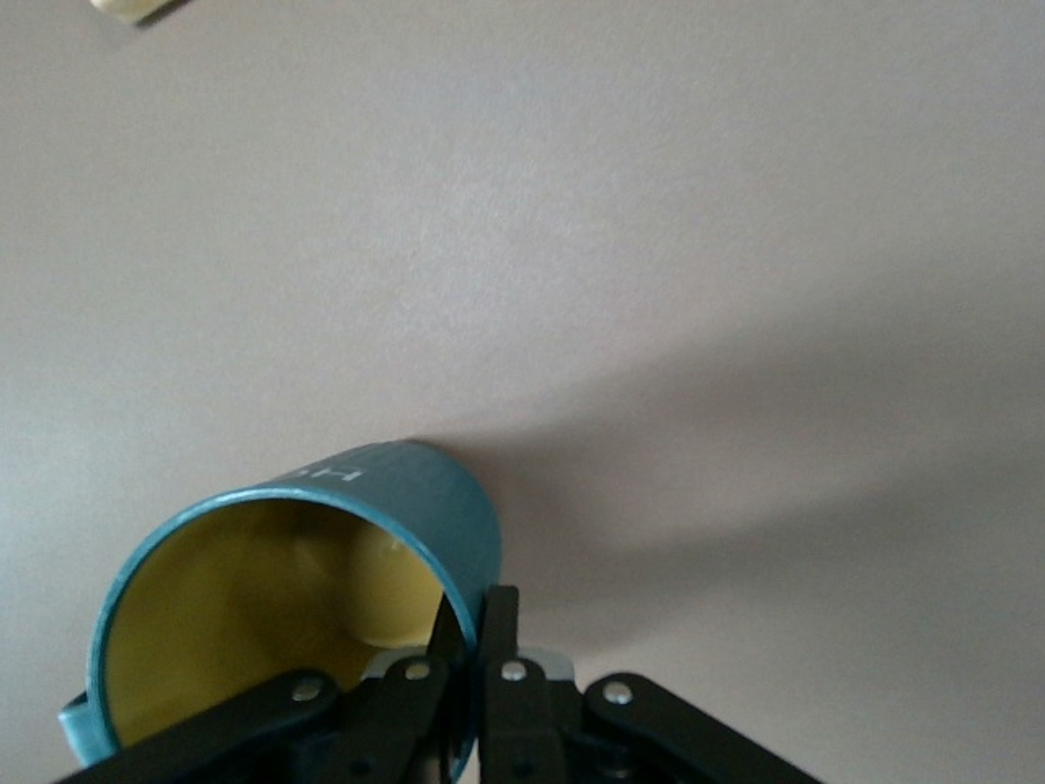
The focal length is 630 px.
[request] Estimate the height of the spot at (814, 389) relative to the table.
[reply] approx. 0.0 inches
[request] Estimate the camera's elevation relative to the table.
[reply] approx. 8.3 inches
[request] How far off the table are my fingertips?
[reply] approx. 2.5 inches
